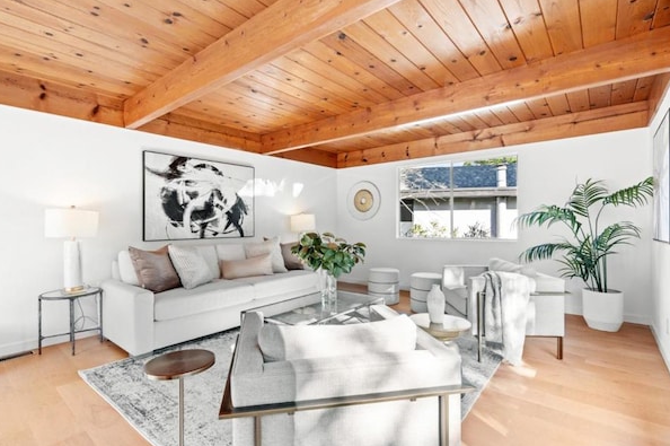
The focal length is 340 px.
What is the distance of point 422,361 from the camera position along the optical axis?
1.18 meters

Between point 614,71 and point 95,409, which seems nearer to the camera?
point 95,409

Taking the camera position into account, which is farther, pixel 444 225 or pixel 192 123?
pixel 444 225

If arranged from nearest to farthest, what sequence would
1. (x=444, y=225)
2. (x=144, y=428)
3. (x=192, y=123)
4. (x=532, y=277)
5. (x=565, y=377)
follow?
(x=144, y=428)
(x=565, y=377)
(x=532, y=277)
(x=192, y=123)
(x=444, y=225)

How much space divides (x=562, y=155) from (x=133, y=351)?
5.08m

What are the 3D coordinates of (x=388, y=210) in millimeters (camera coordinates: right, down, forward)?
(903, -205, 5782)

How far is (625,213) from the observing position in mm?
3895

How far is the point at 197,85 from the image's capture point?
2566mm

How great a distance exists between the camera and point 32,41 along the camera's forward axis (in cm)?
234

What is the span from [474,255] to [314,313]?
303cm

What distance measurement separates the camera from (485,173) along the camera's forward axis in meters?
4.91

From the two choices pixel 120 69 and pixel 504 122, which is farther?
pixel 504 122

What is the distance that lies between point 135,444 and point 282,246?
3.02 m

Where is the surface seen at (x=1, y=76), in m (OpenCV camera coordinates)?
(-2.80, -1.23, 2.81)

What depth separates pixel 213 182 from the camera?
14.2 feet

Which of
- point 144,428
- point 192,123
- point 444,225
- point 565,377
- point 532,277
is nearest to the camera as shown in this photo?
point 144,428

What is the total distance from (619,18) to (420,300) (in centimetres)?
303

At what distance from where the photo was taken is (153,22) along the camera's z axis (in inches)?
84.6

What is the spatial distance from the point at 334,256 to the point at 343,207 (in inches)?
138

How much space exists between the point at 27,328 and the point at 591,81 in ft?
16.6

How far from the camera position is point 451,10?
6.89 ft

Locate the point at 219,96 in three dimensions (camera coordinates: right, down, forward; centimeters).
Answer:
(-118, -128, 345)

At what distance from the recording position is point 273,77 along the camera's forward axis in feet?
9.86
